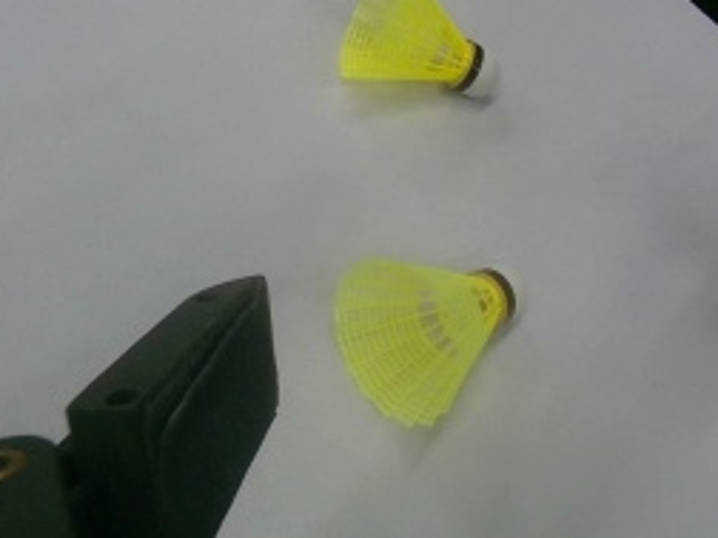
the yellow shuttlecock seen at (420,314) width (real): 57 millimetres
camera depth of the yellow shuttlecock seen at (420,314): 238 millimetres
